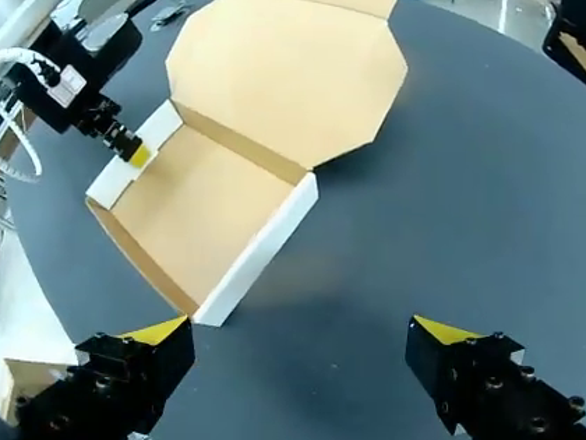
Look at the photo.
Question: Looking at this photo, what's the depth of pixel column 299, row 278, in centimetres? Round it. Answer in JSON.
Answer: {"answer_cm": 23}

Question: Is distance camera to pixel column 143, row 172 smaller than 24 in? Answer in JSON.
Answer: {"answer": true}

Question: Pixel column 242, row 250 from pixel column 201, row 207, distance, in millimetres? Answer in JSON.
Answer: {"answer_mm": 62}

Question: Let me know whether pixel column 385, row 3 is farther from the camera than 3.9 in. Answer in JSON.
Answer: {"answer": true}

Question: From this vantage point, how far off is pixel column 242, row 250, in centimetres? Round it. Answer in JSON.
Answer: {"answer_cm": 24}

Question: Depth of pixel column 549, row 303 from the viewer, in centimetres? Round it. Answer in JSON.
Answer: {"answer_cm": 18}

